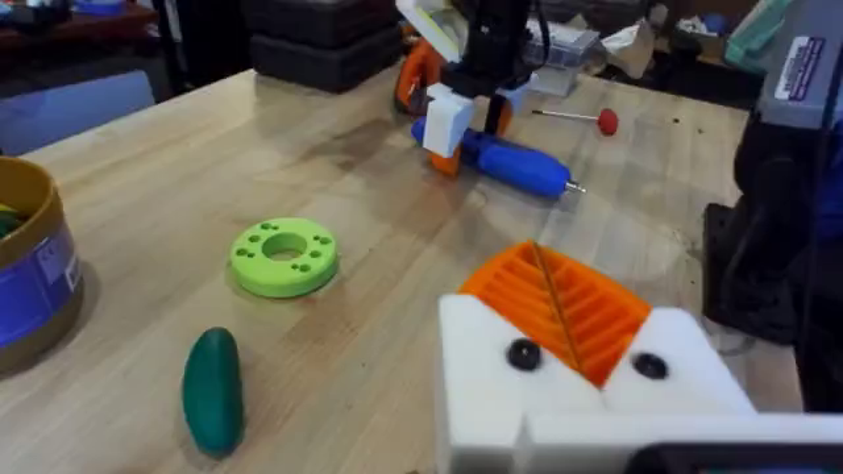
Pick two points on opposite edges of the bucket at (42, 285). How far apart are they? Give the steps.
Physical span ≈ 12.7 cm
Edges: (41, 169), (41, 353)
Span in pixels = 353 - 169 = 184 px
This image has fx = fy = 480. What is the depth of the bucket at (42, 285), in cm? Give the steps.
Depth = focal length * physical span / span in pixels = 480 * 12.7 / 184 = 33.1 cm
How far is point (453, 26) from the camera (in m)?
0.512
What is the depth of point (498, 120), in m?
0.569
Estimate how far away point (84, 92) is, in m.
1.333
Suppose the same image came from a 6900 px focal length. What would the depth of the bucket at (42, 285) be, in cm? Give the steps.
Depth = focal length * physical span / span in pixels = 6900 * 12.7 / 184 = 476.2 cm
